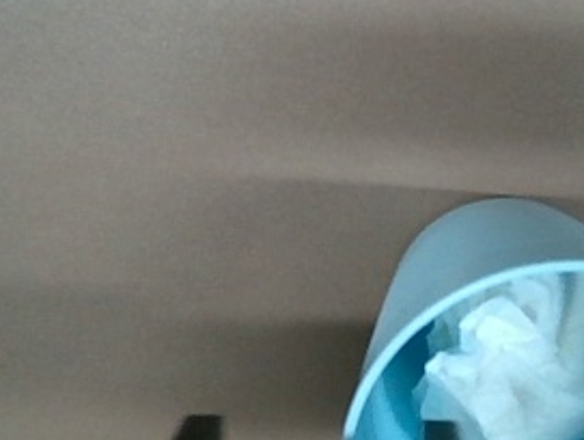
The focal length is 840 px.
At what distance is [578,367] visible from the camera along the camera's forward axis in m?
0.178

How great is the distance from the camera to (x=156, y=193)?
0.218 metres

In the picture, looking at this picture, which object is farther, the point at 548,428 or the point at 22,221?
the point at 22,221

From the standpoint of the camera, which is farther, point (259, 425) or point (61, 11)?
point (259, 425)

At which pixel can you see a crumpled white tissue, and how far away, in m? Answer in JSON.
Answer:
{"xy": [533, 365], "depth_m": 0.178}

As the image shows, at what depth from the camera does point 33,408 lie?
0.783ft

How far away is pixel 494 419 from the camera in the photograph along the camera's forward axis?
0.180 meters

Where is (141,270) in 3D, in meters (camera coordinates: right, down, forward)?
(-0.039, 0.013, 0.224)

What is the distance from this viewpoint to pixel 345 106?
0.207 m

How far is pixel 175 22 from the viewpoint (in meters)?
0.206

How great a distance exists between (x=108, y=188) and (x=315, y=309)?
6.2cm

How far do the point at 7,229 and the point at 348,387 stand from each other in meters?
0.099

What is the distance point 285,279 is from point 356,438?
0.261 ft

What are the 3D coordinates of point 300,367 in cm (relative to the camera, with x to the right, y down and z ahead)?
(0.3, 3.9, 22.7)

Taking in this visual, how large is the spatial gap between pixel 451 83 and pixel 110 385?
0.122 m

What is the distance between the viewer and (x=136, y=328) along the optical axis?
0.229 m

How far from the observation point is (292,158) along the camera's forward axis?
212mm

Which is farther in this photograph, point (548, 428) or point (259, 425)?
point (259, 425)
